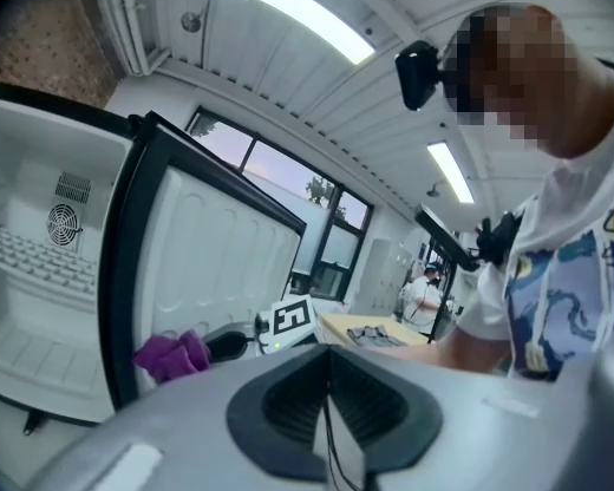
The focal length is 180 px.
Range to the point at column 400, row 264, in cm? 285 cm
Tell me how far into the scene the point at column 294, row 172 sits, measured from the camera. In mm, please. 2465 mm
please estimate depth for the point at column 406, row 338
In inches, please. 40 in
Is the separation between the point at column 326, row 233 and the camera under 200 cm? no
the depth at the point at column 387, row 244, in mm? 2684 mm
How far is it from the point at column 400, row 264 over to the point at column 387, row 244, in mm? 512 mm
